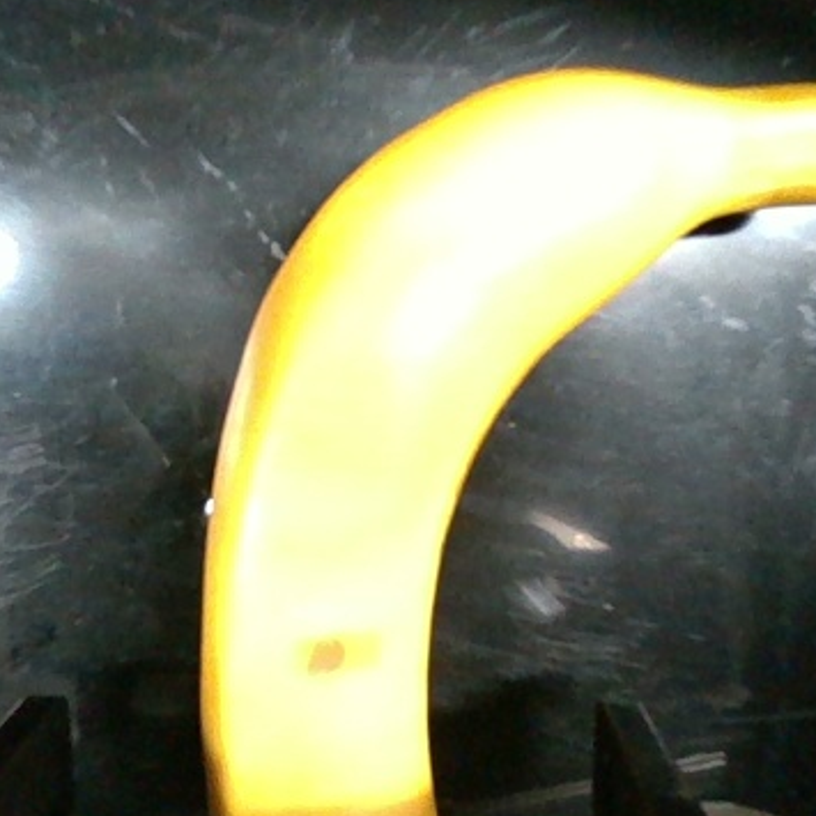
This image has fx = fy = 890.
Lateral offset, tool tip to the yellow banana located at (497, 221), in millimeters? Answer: 25 mm to the right
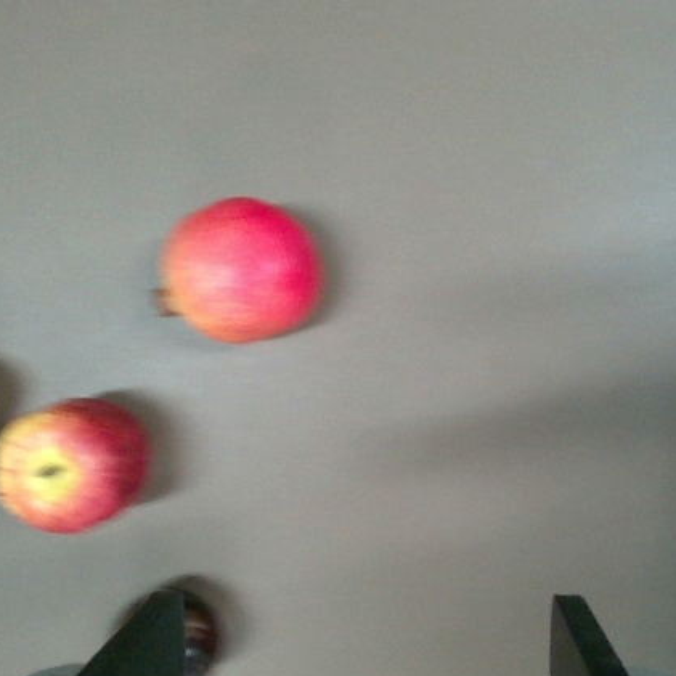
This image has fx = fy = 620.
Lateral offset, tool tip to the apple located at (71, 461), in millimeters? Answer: 158 mm to the left
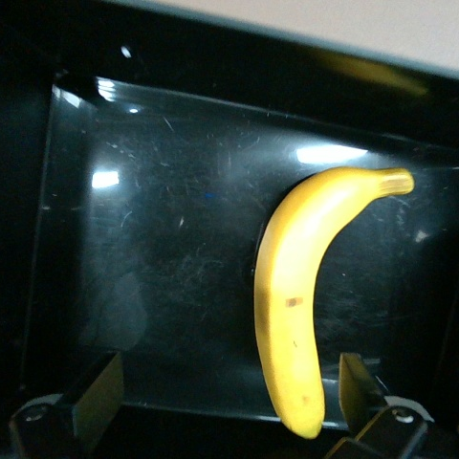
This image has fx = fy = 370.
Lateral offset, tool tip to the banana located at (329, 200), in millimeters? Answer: 55 mm to the right
